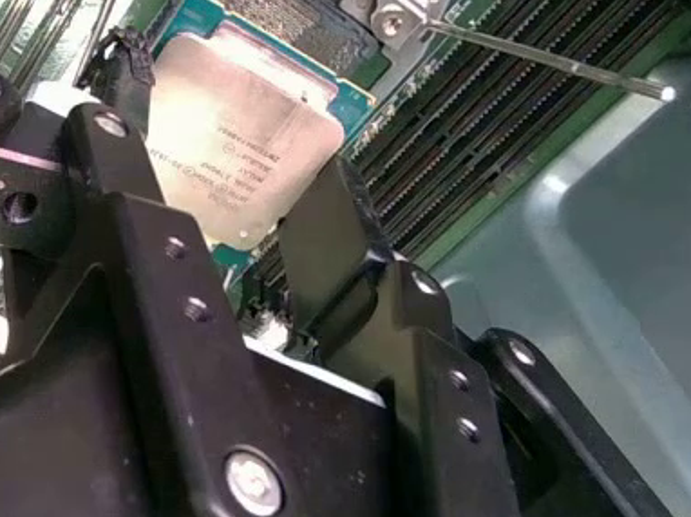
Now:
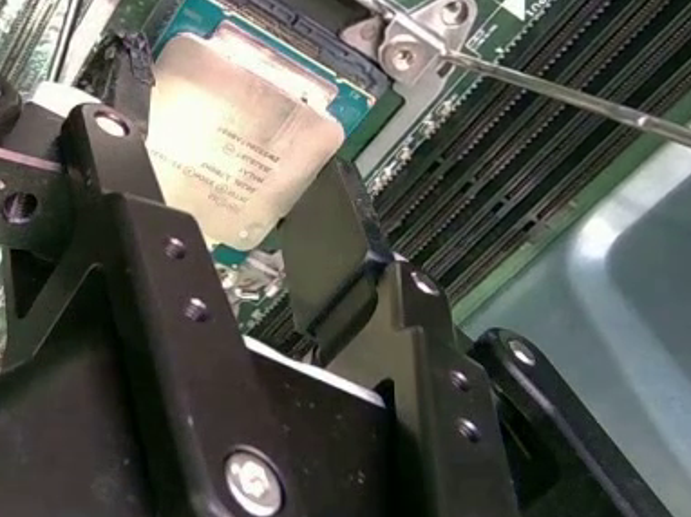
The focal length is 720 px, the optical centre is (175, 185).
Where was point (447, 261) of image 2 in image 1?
[422, 207]
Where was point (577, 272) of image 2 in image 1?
[534, 219]
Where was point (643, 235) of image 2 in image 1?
[590, 189]
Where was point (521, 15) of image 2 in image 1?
out of view
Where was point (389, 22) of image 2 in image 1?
out of view
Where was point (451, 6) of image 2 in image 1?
out of view
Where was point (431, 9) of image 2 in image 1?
out of view
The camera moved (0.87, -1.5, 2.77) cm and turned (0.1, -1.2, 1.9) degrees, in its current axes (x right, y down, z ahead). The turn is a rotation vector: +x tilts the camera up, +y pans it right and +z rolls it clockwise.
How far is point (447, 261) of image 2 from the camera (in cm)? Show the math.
Match in image 1: (422, 207)
Lens distortion: small
Without the rotation = (422, 207) rotated by (-0.1, 1.2, -1.9) degrees = (440, 200)
Parallax in y = 200 - 261 = -61 px
Pixels from centre = 200 - 185 = 15 px
Depth = (focal length · move down - pixels from centre · move ahead) / parallax = (720 · (-1.5) - 15 · 2.77) / (-61) = (-1080 - 41.55) / (-61) = -1121.55 / (-61) = 18.4 cm
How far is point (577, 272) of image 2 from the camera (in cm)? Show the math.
Match in image 1: (534, 219)
Lens distortion: small
Without the rotation = (534, 219) rotated by (-0.1, 1.2, -1.9) degrees = (554, 208)
Parallax in y = 208 - 272 = -64 px
Pixels from centre = 208 - 185 = 23 px
Depth = (focal length · move down - pixels from centre · move ahead) / parallax = (720 · (-1.5) - 23 · 2.77) / (-64) = (-1080 - 63.71) / (-64) = -1143.71 / (-64) = 17.9 cm
